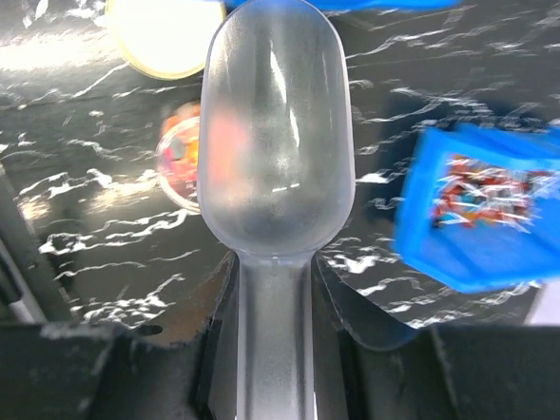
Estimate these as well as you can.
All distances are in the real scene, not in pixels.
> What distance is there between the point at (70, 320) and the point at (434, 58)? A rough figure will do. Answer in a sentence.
I'd say 0.48 m.
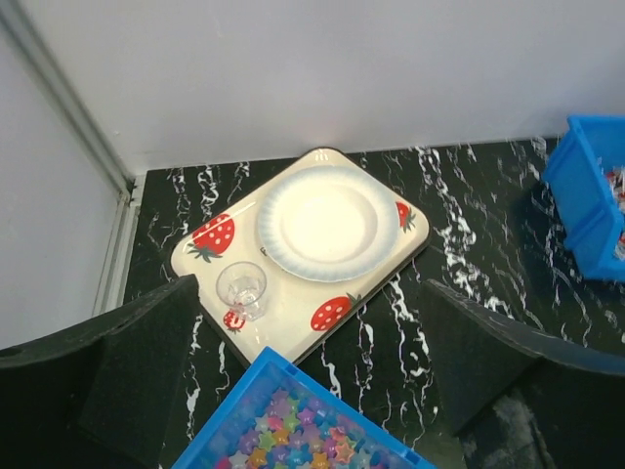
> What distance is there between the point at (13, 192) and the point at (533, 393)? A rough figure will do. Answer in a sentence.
I'd say 0.53 m.
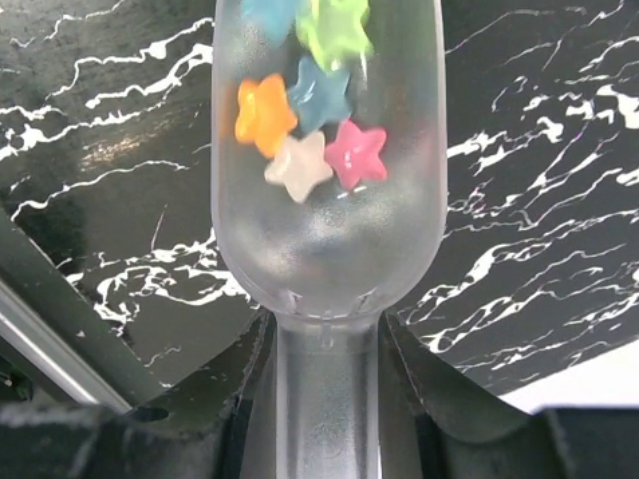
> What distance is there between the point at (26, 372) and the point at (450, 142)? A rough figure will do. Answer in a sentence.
I'd say 0.28 m.
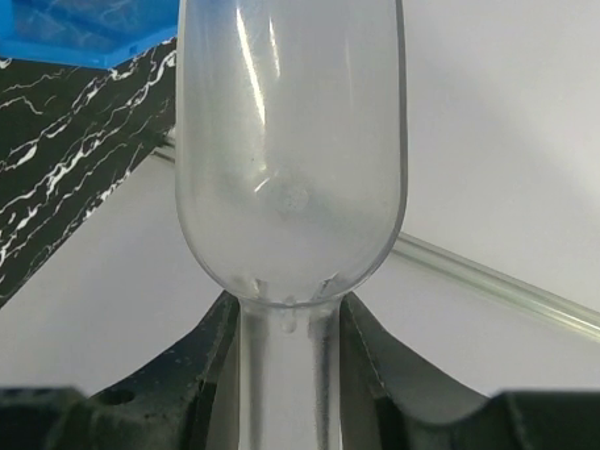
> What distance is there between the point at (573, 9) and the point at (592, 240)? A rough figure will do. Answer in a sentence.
I'd say 0.28 m.
